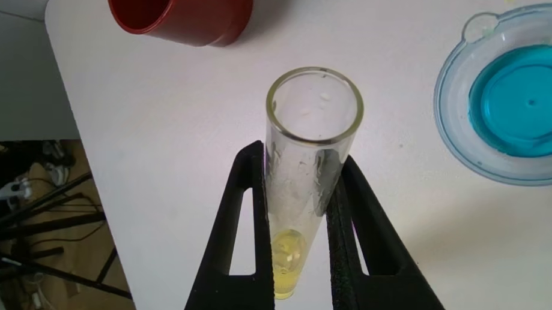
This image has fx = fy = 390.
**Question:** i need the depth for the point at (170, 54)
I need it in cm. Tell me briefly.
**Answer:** It's about 39.2 cm away.

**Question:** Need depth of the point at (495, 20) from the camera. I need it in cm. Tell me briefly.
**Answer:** That's 21.1 cm.

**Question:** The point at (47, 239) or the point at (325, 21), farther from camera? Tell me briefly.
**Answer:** Farther: the point at (47, 239)

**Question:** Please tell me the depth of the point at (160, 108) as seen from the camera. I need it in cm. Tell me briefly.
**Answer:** 40.4 cm or so.

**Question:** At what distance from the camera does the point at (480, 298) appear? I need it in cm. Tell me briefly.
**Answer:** Approximately 24.8 cm.

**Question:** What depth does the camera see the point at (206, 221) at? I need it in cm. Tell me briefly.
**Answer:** Around 37.5 cm.

